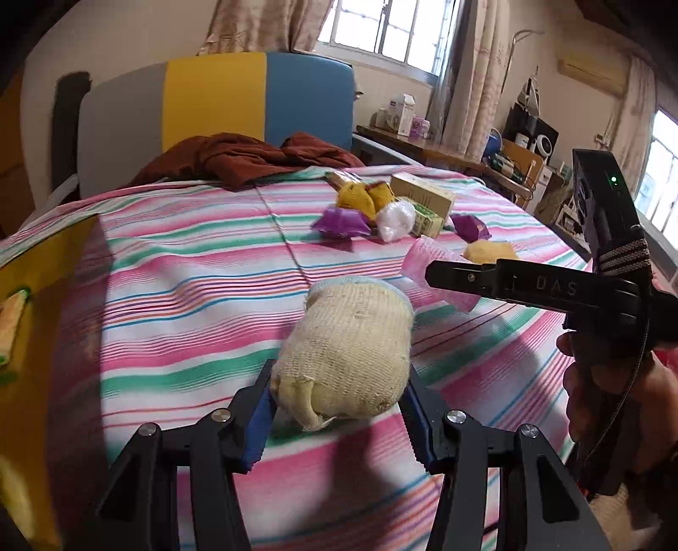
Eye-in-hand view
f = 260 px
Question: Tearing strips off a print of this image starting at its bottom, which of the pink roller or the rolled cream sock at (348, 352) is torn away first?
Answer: the rolled cream sock

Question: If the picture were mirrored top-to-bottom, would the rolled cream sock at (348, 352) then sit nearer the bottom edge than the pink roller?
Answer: no

